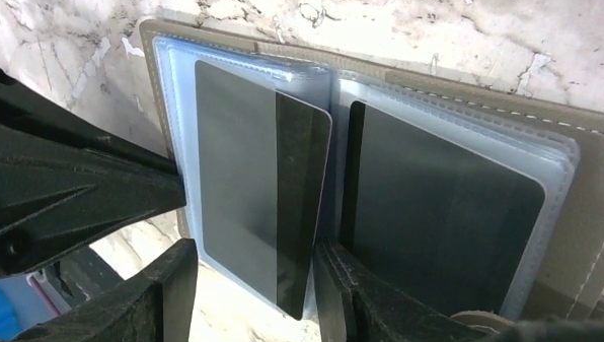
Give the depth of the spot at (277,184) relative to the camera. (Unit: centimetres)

13.9 cm

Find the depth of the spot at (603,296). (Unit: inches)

4.0 in

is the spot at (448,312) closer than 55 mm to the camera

no

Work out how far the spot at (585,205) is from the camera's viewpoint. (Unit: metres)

0.096 m

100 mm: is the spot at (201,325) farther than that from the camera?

yes

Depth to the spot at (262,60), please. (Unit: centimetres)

13.1 cm

